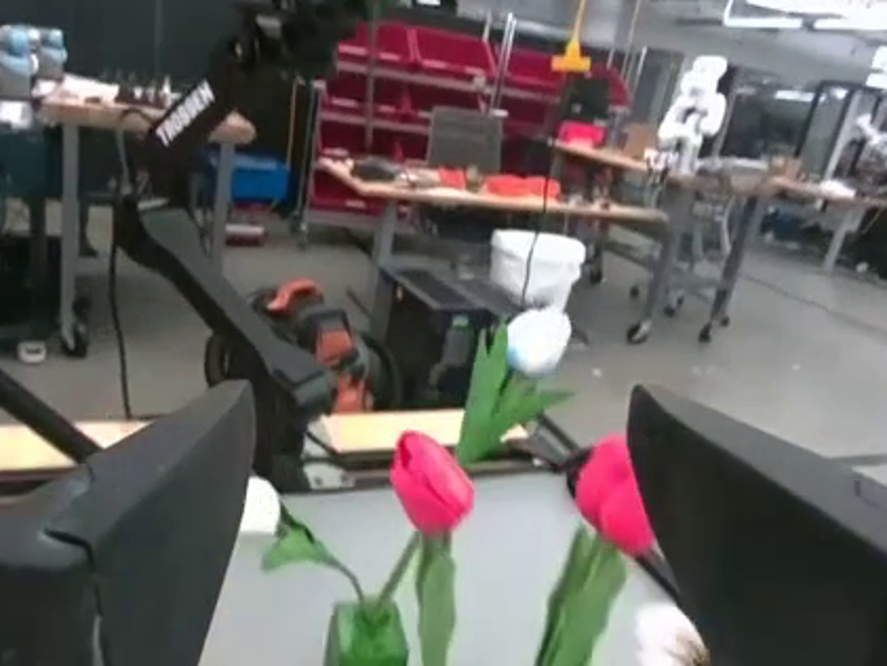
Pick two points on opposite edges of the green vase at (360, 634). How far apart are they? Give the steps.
True size ≈ 5.8 cm
Edge pixels: (327, 634), (403, 634)
Apparent size = 403 - 327 = 76 px
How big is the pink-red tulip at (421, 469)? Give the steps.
True size ≈ 4.5 cm
Edge pixels: (402, 437), (455, 525)
Apparent size = √((455 - 402)² + (525 - 437)²) = 103 px
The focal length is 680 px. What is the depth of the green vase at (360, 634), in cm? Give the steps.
Depth = focal length × true size / apparent size = 680 × 5.8 / 76 = 51.9 cm
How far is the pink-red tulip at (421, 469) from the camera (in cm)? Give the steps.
Depth = focal length × true size / apparent size = 680 × 4.5 / 103 = 29.7 cm
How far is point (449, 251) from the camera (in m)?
3.61
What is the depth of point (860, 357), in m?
4.06
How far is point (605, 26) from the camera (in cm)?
493.8
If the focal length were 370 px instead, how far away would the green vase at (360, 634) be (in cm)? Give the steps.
Depth = focal length × true size / apparent size = 370 × 5.8 / 76 = 28.2 cm
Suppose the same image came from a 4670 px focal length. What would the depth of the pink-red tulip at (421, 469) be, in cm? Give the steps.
Depth = focal length × true size / apparent size = 4670 × 4.5 / 103 = 204.0 cm
